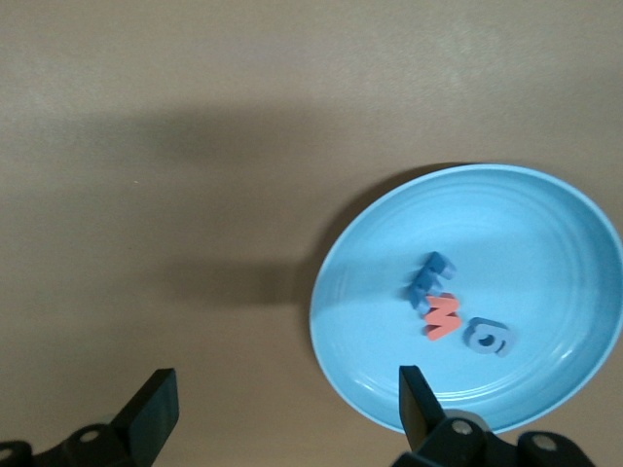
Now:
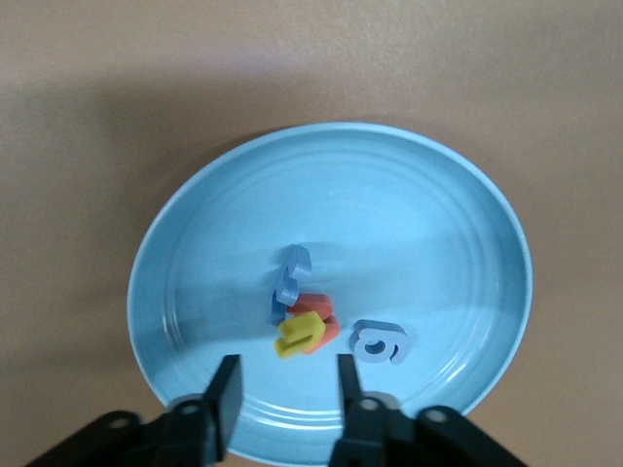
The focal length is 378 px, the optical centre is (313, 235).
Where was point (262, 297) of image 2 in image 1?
[406, 290]
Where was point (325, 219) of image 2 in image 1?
[460, 234]
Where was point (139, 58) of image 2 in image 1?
[345, 113]
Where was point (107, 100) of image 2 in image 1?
[317, 140]
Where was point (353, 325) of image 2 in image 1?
[469, 321]
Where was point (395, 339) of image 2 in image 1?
[504, 335]
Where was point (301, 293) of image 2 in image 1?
[433, 291]
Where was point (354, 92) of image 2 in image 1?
[494, 142]
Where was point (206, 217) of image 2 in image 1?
[375, 227]
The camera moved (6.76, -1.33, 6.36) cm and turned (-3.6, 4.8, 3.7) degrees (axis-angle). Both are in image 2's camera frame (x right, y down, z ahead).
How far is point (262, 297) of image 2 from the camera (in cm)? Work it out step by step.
Match in image 1: (406, 290)
Lens distortion: small
Corrected for the turn = (406, 290) rotated by (3.6, -4.8, -3.7) degrees = (375, 260)
Shift in x = 375 - 262 = 113 px
Pixels from centre = 375 - 313 = 62 px
Depth = (focal length * move right - pixels from centre * move ahead) / shift = (378 * 6.76 - 62 * 6.36) / 113 = (2555.28 - 394.32) / 113 = 2160.96 / 113 = 19.1 cm
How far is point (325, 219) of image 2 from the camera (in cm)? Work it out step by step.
Match in image 1: (460, 234)
Lens distortion: small
Corrected for the turn = (460, 234) rotated by (3.6, -4.8, -3.7) degrees = (424, 202)
Shift in x = 424 - 325 = 99 px
Pixels from centre = 424 - 313 = 111 px
Depth = (focal length * move right - pixels from centre * move ahead) / shift = (378 * 6.76 - 111 * 6.36) / 99 = (2555.28 - 705.96) / 99 = 1849.32 / 99 = 18.7 cm
